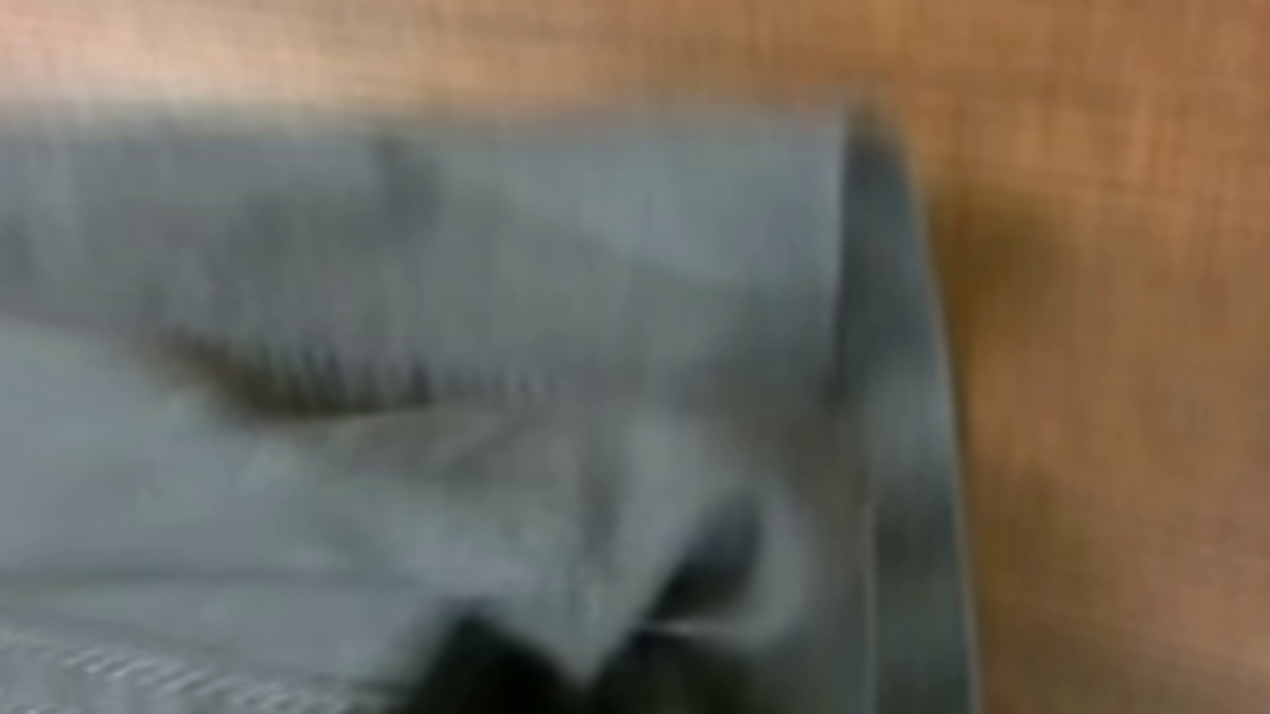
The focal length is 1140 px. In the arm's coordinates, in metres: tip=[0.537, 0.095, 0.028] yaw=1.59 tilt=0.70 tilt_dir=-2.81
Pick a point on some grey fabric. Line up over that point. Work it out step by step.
Grey fabric: at (22, 435)
Where the gripper would land: (654, 610)
Offset right in the image ≈ -0.094 m
Offset up in the image ≈ 0.021 m
Image right, in the arm's axes = (cos(yaw), sin(yaw)) = (cos(1.59), sin(1.59)) = (-0.019, 1.000)
Image up, in the arm's axes = (-sin(yaw), cos(yaw)) = (-1.000, -0.019)
Move = offset right × image right + offset up × image up = -0.094 × (-0.019, 1.000) + 0.021 × (-1.000, -0.019) = (-0.019, -0.094) m
Target = tip + move = (0.537, 0.095) + (-0.019, -0.094) = (0.518, 0.001) m
Length of the move = √((-0.019)² + (-0.094)²) = 0.096 m
Lined up before the move (within 0.02 m)? 0.096 ≥ 0.02, so no
